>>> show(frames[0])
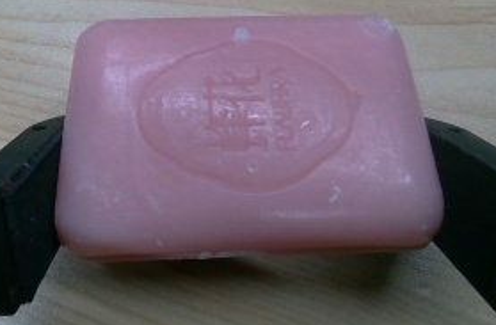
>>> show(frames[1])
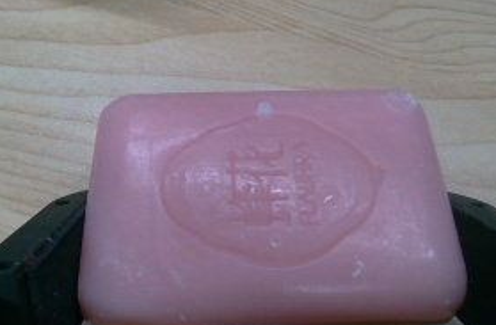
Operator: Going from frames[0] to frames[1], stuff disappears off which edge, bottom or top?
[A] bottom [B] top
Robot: [A] bottom
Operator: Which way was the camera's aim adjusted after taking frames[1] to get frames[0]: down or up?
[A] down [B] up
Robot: [A] down
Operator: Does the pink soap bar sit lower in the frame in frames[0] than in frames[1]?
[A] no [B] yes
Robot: [A] no
